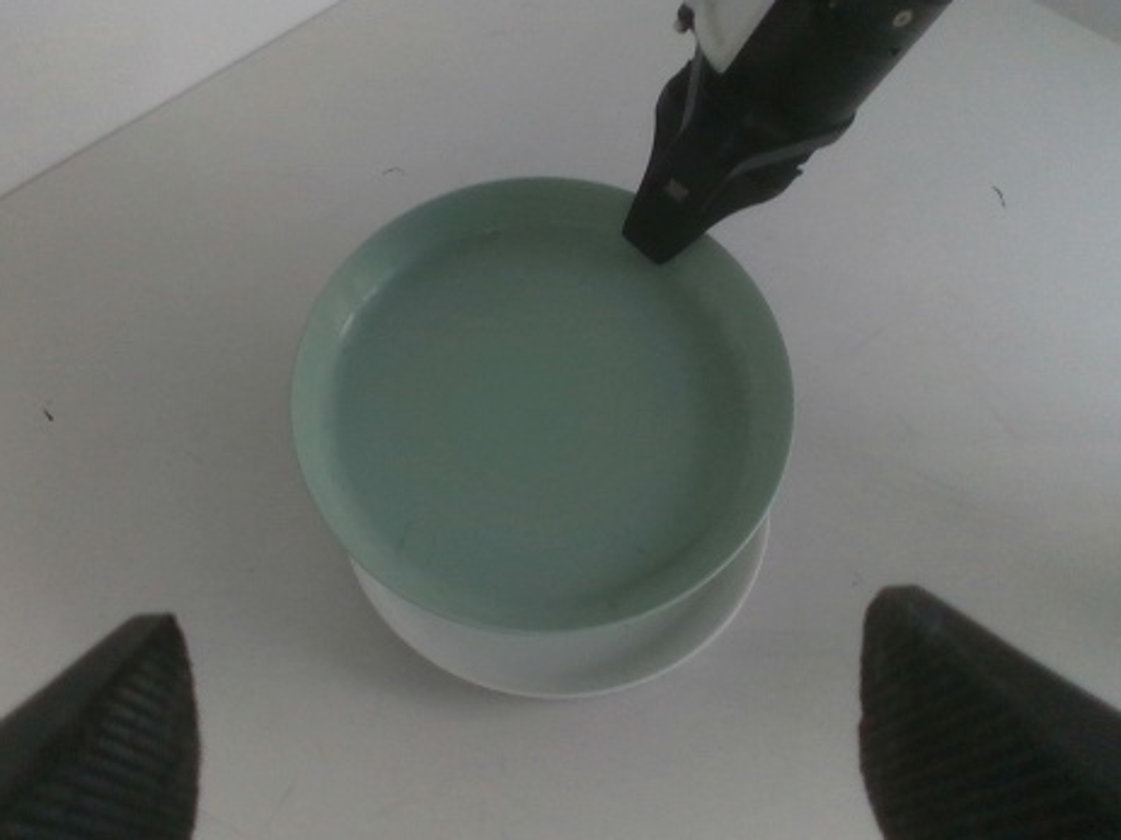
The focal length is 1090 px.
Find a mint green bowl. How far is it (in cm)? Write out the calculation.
Position in the image: (541, 383)
Edges: (291, 405), (792, 405)
Span in pixels = 792 − 291 = 501 px
True span ≈ 18.1 cm
Distance from the camera = focal length × true span / span in pixels = 1090 × 18.1 / 501 = 39.4 cm
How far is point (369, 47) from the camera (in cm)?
71.4
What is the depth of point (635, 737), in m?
0.446
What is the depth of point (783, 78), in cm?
33.9
